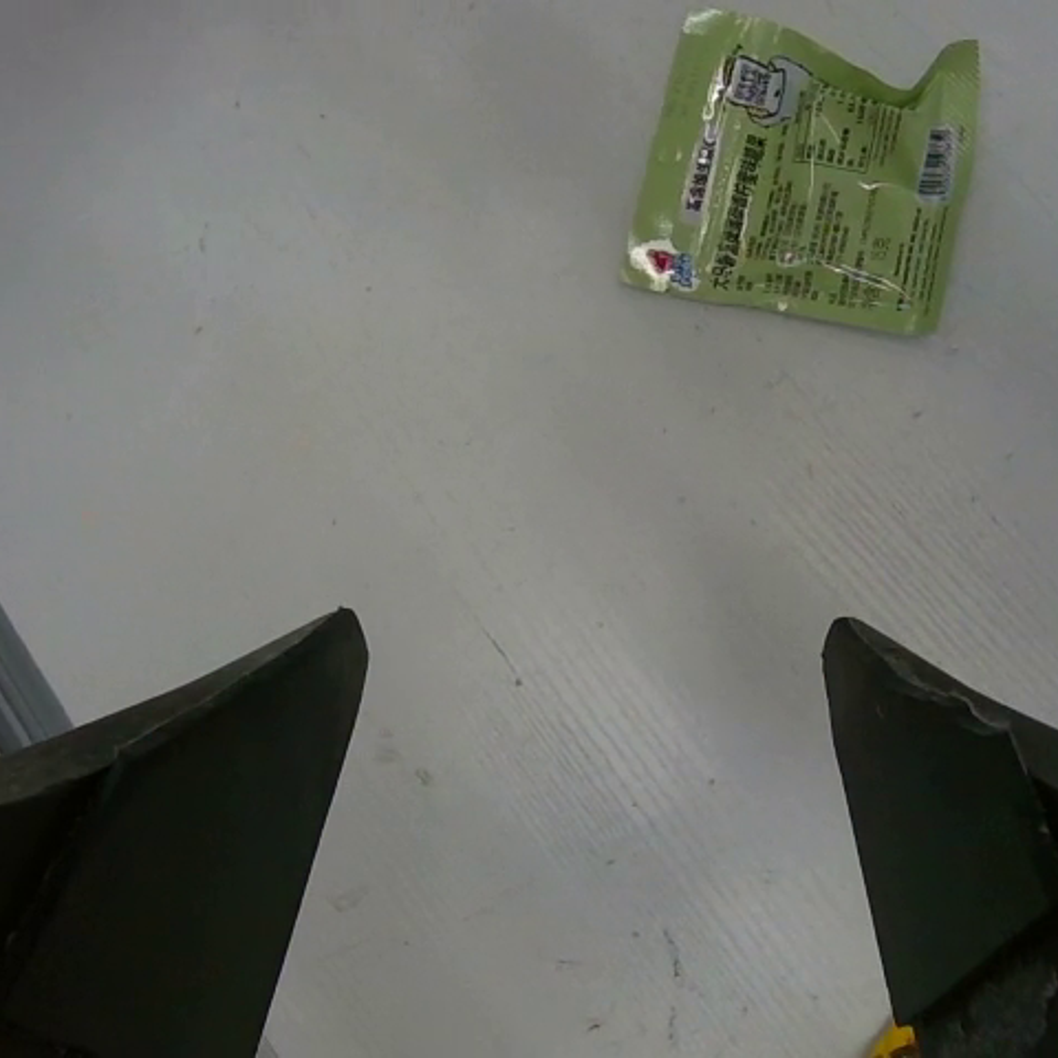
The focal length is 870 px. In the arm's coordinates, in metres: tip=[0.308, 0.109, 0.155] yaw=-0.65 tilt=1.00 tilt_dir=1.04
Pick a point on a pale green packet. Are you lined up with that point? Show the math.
Pale green packet: at (807, 181)
Going straight down, the gripper lands at: (685, 635)
Gap right in the picture ≈ 0.040 m
Gap up in the picture ≈ 0.144 m
Picture right, in the arm's axes = (cos(yaw), sin(yaw)) = (cos(-0.65), sin(-0.65)) = (0.796, -0.605)
Picture up, in the arm's axes = (-sin(yaw), cos(yaw)) = (0.605, 0.796)
Move = gap right * picture right + gap up * picture up = 0.040 * (0.796, -0.605) + 0.144 * (0.605, 0.796) = (0.119, 0.090) m
New position = tip + move = (0.308, 0.109) + (0.119, 0.090) = (0.427, 0.199) m
Length of the move = sqrt(0.119^2 + 0.090^2) = 0.149 m
Lined up (within 0.02 m)? 0.149 >= 0.02, so no
